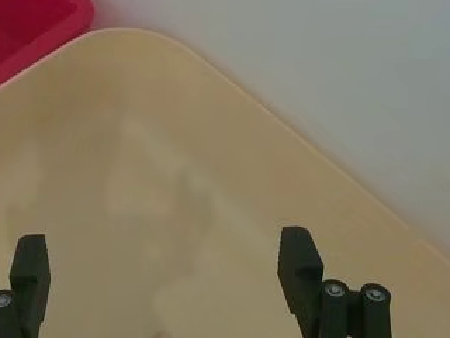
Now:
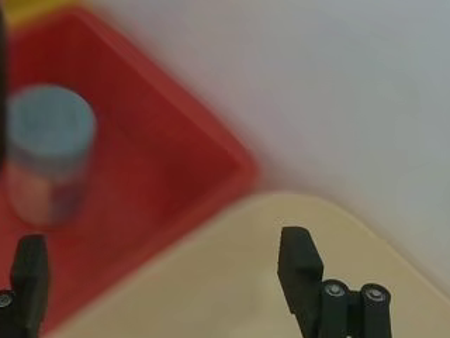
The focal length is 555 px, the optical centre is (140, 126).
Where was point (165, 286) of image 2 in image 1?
[5, 127]
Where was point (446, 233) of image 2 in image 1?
[270, 53]
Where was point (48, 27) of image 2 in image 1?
out of view
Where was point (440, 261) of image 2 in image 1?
[267, 82]
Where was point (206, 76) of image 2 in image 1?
out of view
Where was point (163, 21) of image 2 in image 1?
out of view
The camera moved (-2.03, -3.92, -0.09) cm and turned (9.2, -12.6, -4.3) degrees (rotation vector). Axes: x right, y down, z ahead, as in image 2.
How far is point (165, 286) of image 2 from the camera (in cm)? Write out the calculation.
Same point in image 1: (5, 127)
Lens distortion: small
With the camera's turn undone = (5, 127) rotated by (-9.2, 12.6, 4.3) degrees = (126, 210)
Shift in y = 210 − 286 = -76 px
Pixels from centre = 210 − 126 = 84 px
Depth = (focal length × move down − pixels from centre × move ahead) ÷ shift = (555 × (-3.92) − 84 × (-0.09)) ÷ (-76) = (-2175.6 − (-7.56)) ÷ (-76) = -2168.04 ÷ (-76) = 28.5 cm
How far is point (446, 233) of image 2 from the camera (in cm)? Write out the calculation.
Same point in image 1: (270, 53)
Lens distortion: small
With the camera's turn undone = (270, 53) rotated by (-9.2, 12.6, 4.3) degrees = (409, 156)
Shift in y = 156 − 233 = -77 px
Pixels from centre = 156 − 126 = 30 px
Depth = (focal length × move down − pixels from centre × move ahead) ÷ shift = (555 × (-3.92) − 30 × (-0.09)) ÷ (-77) = (-2175.6 − (-2.7)) ÷ (-77) = -2172.9 ÷ (-77) = 28.2 cm
